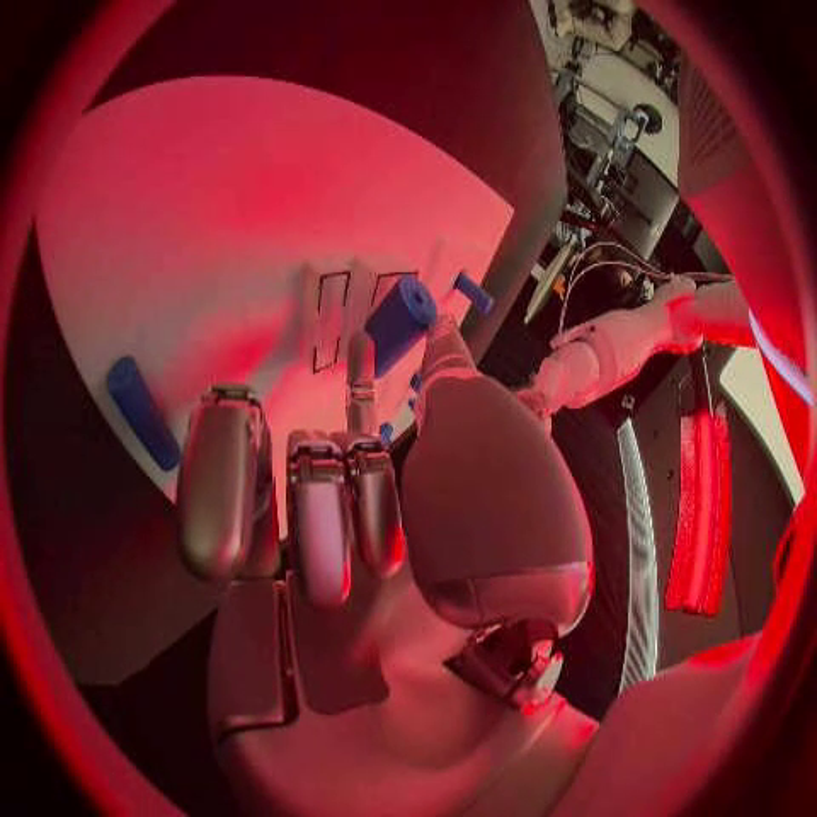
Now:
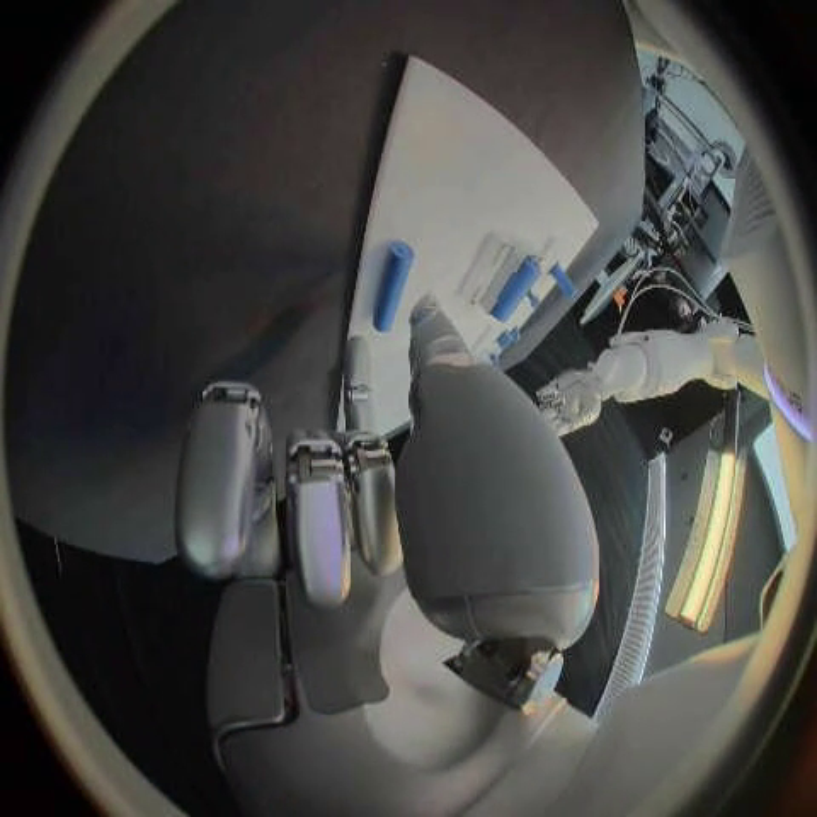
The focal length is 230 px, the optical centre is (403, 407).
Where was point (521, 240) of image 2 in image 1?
[380, 258]
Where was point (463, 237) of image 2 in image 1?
[249, 297]
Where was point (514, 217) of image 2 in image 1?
[343, 228]
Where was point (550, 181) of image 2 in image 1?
[399, 153]
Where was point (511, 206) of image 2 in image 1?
[326, 214]
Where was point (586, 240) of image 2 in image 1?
[502, 234]
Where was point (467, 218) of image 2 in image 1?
[236, 270]
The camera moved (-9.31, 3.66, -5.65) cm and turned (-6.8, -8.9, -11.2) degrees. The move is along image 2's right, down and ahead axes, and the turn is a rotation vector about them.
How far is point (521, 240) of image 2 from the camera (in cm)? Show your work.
Same point in image 1: (380, 258)
Lens distortion: too large to triangulate
Depth by eye ≈ 18.7 cm
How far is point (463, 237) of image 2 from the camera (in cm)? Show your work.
Same point in image 1: (249, 297)
Lens distortion: too large to triangulate
Depth by eye ≈ 15.0 cm
